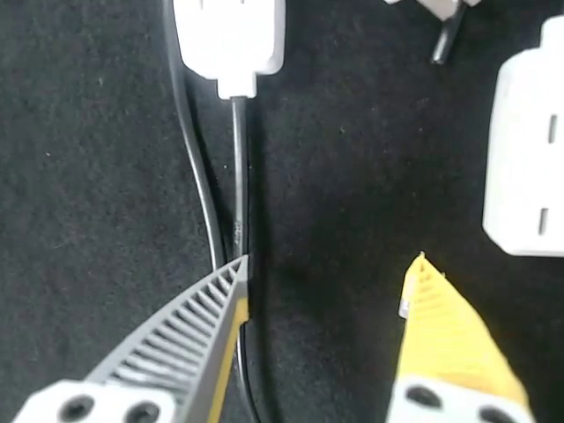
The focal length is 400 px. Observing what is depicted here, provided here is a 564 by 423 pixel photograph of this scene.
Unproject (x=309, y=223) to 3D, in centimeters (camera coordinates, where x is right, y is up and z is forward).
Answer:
(0.9, -0.3, 12.7)

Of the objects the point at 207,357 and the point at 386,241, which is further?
the point at 386,241

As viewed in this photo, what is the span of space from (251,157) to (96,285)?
7.5cm

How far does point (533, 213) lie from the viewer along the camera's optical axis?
10.0cm

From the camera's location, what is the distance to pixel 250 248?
0.132 metres

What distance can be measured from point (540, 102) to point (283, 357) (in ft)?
0.342

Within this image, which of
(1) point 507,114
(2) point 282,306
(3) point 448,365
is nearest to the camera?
(3) point 448,365

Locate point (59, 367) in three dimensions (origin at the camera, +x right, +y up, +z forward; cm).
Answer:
(-8.5, -6.0, 15.4)

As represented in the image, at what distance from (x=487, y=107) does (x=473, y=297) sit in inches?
2.17

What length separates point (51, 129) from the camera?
0.476 ft

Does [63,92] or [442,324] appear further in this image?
[63,92]

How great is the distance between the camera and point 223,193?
13.2 centimetres

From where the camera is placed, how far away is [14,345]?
15.8 centimetres

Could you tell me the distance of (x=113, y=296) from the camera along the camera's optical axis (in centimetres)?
14.5

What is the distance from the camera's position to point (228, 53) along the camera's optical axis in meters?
0.113

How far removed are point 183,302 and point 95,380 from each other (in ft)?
0.090

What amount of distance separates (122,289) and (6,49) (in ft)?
0.324

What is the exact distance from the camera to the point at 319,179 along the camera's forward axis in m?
0.125

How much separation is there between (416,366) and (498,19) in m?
0.096

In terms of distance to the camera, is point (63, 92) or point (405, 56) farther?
point (63, 92)

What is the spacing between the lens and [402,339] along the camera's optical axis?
12.4 centimetres

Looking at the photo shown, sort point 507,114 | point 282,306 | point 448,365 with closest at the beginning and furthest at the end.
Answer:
1. point 448,365
2. point 507,114
3. point 282,306

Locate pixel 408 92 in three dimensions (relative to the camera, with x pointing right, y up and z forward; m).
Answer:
(0.037, 0.035, 0.117)
